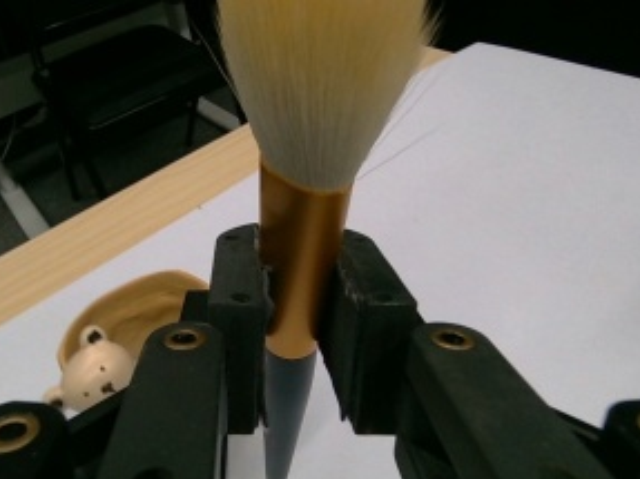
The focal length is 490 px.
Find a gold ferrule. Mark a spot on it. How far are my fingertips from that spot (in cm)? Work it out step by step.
Where the fingertips would meet: pixel (299, 299), depth ≈ 11.4 cm
Gold ferrule: pixel (302, 214), depth ≈ 8.4 cm
Forward = object depth − fingertip depth = 8.4 − 11.4 = -3.0 cm
Right of the fingertips ≈ -0.2 cm
Down from the fingertips ≈ -1.7 cm
Distance = √(forward² + right² + down²) = √((-3.0)² + (-0.2)² + (-1.7)²) = 3.5 cm
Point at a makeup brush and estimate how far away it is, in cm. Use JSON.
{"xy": [322, 54], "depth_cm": 6.4}
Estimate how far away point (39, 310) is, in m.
0.338
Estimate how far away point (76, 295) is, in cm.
34.5
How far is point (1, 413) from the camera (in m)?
0.062
